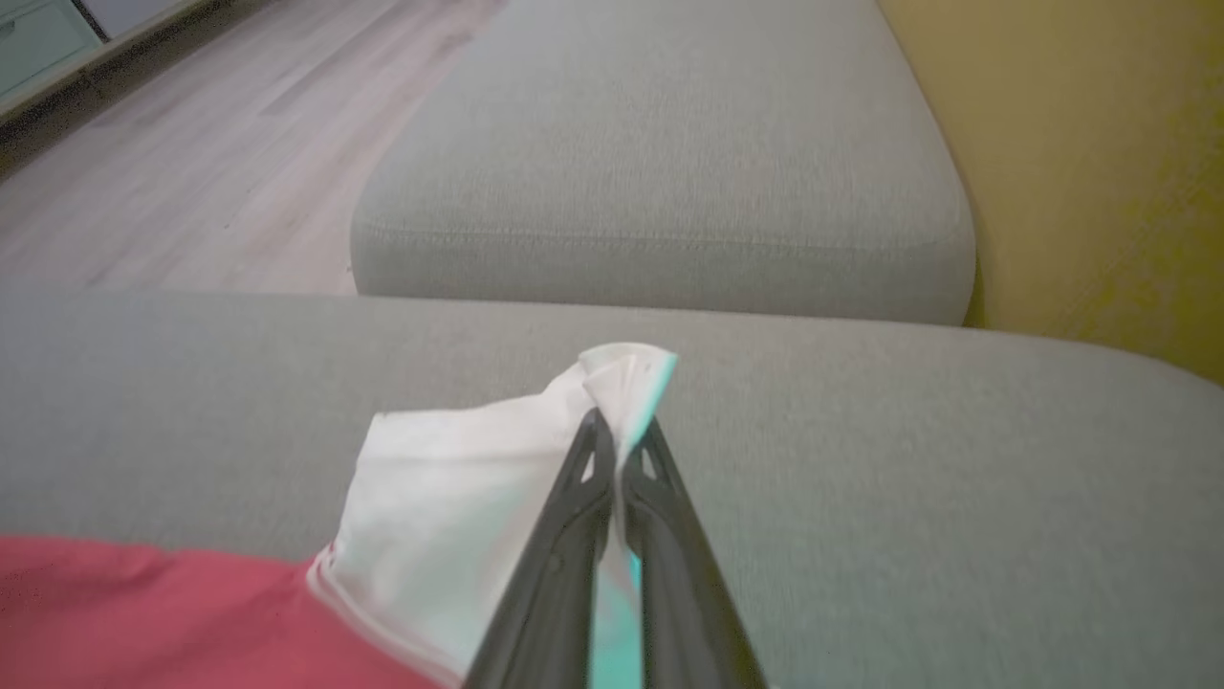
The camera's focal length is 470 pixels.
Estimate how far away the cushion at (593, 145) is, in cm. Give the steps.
Real size: about 49.5 cm
Edge pixels: (401, 136), (951, 164)
Apparent size = sqrt((951 - 401)^2 + (164 - 136)^2) = 551 px
Depth = focal length * real size / apparent size = 470 * 49.5 / 551 = 42.2 cm
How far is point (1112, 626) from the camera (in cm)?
15.8
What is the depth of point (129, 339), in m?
0.290
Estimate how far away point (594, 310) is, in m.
0.281
